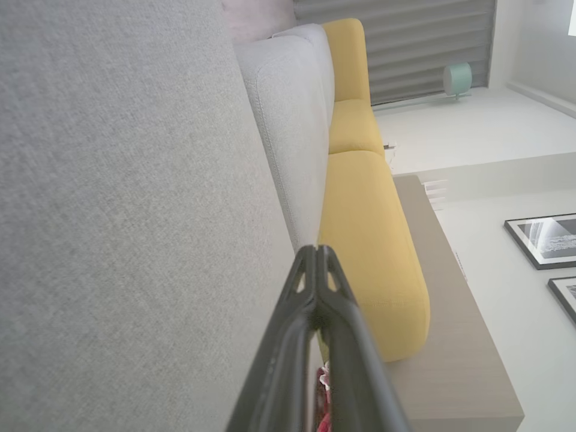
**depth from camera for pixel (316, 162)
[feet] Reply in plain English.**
Roughly 3.1 feet.

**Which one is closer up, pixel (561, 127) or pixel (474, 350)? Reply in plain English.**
Pixel (474, 350) is nearer the lens.

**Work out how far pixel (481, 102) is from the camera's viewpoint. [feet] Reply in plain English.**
Around 9.4 feet.

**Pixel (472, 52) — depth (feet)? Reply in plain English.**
I'd say 10.3 feet.

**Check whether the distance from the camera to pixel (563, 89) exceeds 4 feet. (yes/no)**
Yes

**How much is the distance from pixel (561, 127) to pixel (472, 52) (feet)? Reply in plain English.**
Roughly 5.3 feet.

